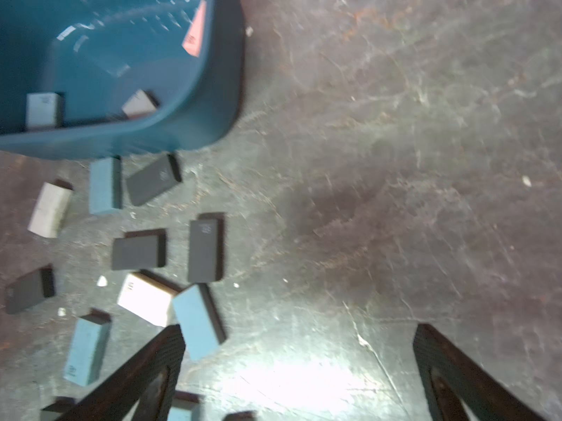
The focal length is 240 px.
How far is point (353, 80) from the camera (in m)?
0.181
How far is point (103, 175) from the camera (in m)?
0.209
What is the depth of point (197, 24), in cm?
20.5
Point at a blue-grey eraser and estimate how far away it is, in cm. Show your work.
Position in the image: (92, 331)
Edges: (70, 345), (103, 354)
Size in the image = √((103 - 70)² + (354 - 345)²) = 34 px
Actual size ≈ 2.7 cm
Depth = focal length · actual size / size in the image = 240 · 2.7 / 34 = 19.1 cm
